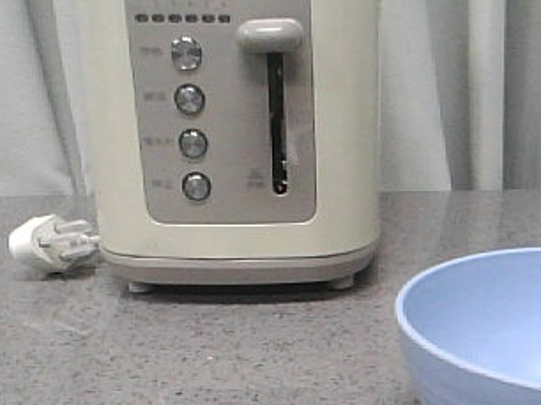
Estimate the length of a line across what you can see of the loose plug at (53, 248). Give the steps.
True size ~ 3.3 cm
Edges: (53, 214), (53, 273)
Size in pixels = 273 - 214 = 59 px
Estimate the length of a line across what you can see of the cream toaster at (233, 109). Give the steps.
True size ~ 14.0 cm
Edges: (87, 109), (377, 109)
Size in pixels = 377 - 87 = 290 px
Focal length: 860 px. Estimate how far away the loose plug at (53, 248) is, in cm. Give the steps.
Distance from the camera = focal length * true size / size in pixels = 860 * 3.3 / 59 = 48.1 cm
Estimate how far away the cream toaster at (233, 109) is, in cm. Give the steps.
Distance from the camera = focal length * true size / size in pixels = 860 * 14.0 / 290 = 41.5 cm
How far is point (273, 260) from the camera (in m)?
0.437
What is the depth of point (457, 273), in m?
0.335
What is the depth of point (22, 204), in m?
0.645
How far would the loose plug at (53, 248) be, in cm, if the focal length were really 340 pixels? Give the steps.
Distance from the camera = focal length * true size / size in pixels = 340 * 3.3 / 59 = 19.0 cm
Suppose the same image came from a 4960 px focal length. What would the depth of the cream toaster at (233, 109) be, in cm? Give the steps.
Distance from the camera = focal length * true size / size in pixels = 4960 * 14.0 / 290 = 239.4 cm
